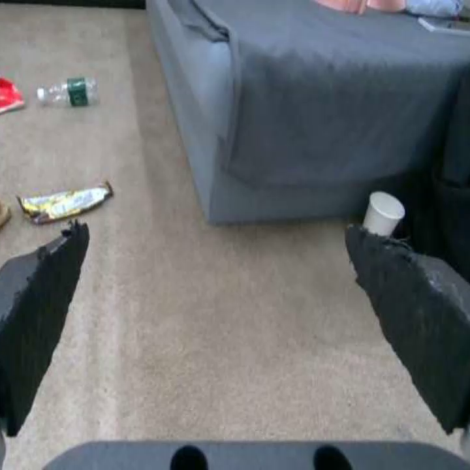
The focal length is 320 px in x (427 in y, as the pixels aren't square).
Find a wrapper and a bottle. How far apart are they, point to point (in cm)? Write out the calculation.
Wrapper: at (64, 202), depth ≈ 71.6 cm
Bottle: at (69, 92), depth ≈ 99.3 cm
Gap in the image plane ≈ 29.9 cm
Depth gap = 99.3 - 71.6 = 27.7 cm
Straight-line distance = sqrt(gap in the image plane^2 + depth gap^2) = sqrt(29.9^2 + 27.7^2) = 40.8 cm
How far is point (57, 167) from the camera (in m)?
0.818
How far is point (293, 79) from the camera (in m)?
0.518
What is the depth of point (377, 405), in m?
0.516
